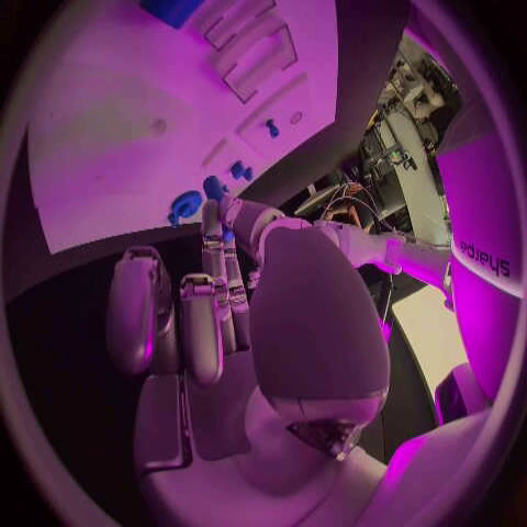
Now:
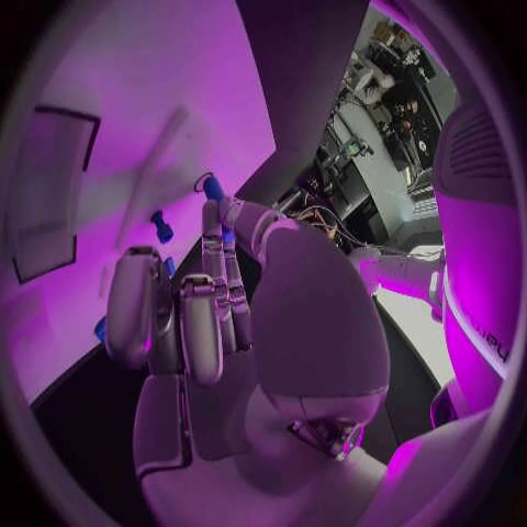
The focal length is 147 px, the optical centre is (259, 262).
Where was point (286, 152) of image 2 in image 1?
[339, 128]
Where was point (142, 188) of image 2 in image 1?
[276, 100]
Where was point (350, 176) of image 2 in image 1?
[390, 181]
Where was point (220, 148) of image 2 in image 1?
[310, 103]
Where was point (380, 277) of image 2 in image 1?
[402, 262]
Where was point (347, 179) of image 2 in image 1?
[386, 184]
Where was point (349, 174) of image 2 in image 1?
[389, 179]
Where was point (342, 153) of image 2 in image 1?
[384, 157]
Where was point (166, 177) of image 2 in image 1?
[286, 102]
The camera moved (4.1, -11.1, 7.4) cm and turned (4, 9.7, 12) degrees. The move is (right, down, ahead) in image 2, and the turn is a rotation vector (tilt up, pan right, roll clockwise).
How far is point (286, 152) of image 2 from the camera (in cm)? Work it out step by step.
Same point in image 1: (339, 128)
Lens distortion: too large to triangulate
Depth by eye ≈ 23.8 cm
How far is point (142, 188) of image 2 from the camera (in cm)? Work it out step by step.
Same point in image 1: (276, 100)
Lens distortion: too large to triangulate
Depth by eye ≈ 7.4 cm
